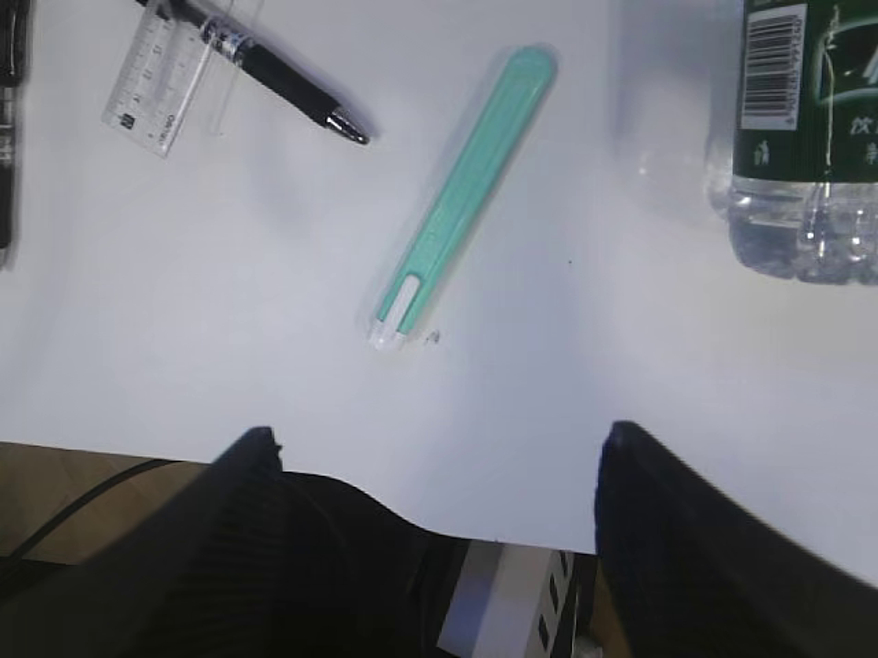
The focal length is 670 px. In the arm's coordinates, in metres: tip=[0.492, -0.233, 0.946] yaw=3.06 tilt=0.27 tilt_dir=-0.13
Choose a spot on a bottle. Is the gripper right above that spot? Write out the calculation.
Bottle: at (803, 204)
Where the gripper would land: (535, 215)
Error right in the image ≈ 0.077 m
Error up in the image ≈ 0.023 m
Image right, in the arm's axes = (cos(yaw), sin(yaw)) = (cos(3.06), sin(3.06)) = (-0.997, 0.082)
Image up, in the arm's axes = (-sin(yaw), cos(yaw)) = (-0.082, -0.997)
Move = error right × image right + error up × image up = 0.077 × (-0.997, 0.082) + 0.023 × (-0.082, -0.997) = (-0.079, -0.017) m
Target = tip + move = (0.492, -0.233) + (-0.079, -0.017) = (0.413, -0.250) m
Distance to move = √((-0.079)² + (-0.017)²) = 0.081 m
Lined up (within 0.02 m)? 0.081 ≥ 0.02, so no
